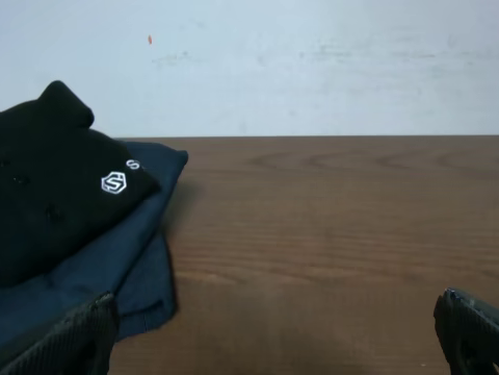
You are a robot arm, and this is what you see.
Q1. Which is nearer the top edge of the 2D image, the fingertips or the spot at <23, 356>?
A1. The fingertips are nearer the top of the 2D image than the spot at <23, 356>.

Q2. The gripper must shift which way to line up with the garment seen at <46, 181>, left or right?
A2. Left!

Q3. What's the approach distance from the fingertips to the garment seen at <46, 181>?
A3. Roughly 19.3 centimetres ahead of the tips.

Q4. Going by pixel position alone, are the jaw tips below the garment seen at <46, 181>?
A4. Yes.

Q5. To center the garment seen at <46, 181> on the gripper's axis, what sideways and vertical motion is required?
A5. Move 20.4 centimetres left and 5.2 centimetres down.

